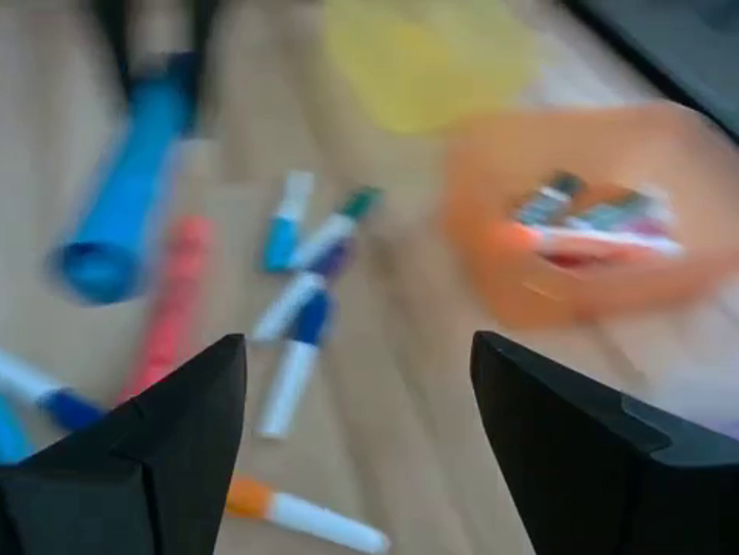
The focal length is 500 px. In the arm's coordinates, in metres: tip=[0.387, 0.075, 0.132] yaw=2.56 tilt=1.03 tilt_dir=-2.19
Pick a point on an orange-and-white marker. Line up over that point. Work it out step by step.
Orange-and-white marker: at (254, 501)
Going straight down, the gripper lands at: (327, 513)
Error right in the image ≈ -0.032 m
Error up in the image ≈ 0.004 m
Image right, in the arm's axes = (cos(yaw), sin(yaw)) = (cos(2.56), sin(2.56)) = (-0.836, 0.549)
Image up, in the arm's axes = (-sin(yaw), cos(yaw)) = (-0.549, -0.836)
Move = error right · image right + error up · image up = -0.032 · (-0.836, 0.549) + 0.004 · (-0.549, -0.836) = (0.025, -0.021) m
New position = tip + move = (0.387, 0.075) + (0.025, -0.021) = (0.412, 0.054) m
Length of the move = √(0.025² + (-0.021)²) = 0.033 m
Lined up before moving (within 0.02 m)? 0.033 ≥ 0.02, so no
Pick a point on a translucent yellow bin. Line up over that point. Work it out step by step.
Translucent yellow bin: at (428, 90)
Going straight down, the gripper lands at: (327, 513)
Error right in the image ≈ 0.073 m
Error up in the image ≈ 0.277 m
Image right, in the arm's axes = (cos(yaw), sin(yaw)) = (cos(2.56), sin(2.56)) = (-0.836, 0.549)
Image up, in the arm's axes = (-sin(yaw), cos(yaw)) = (-0.549, -0.836)
Move = error right · image right + error up · image up = 0.073 · (-0.836, 0.549) + 0.277 · (-0.549, -0.836) = (-0.213, -0.191) m
New position = tip + move = (0.387, 0.075) + (-0.213, -0.191) = (0.174, -0.116) m
Length of the move = √((-0.213)² + (-0.191)²) = 0.286 m
Lined up before moving (within 0.02 m)? 0.286 ≥ 0.02, so no
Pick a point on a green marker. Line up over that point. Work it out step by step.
Green marker: at (333, 232)
Going straight down, the gripper lands at: (327, 513)
Error right in the image ≈ 0.004 m
Error up in the image ≈ 0.163 m
Image right, in the arm's axes = (cos(yaw), sin(yaw)) = (cos(2.56), sin(2.56)) = (-0.836, 0.549)
Image up, in the arm's axes = (-sin(yaw), cos(yaw)) = (-0.549, -0.836)
Move = error right · image right + error up · image up = 0.004 · (-0.836, 0.549) + 0.163 · (-0.549, -0.836) = (-0.093, -0.134) m
New position = tip + move = (0.387, 0.075) + (-0.093, -0.134) = (0.294, -0.059) m
Length of the move = √((-0.093)² + (-0.134)²) = 0.163 m
Lined up before moving (within 0.02 m)? 0.163 ≥ 0.02, so no
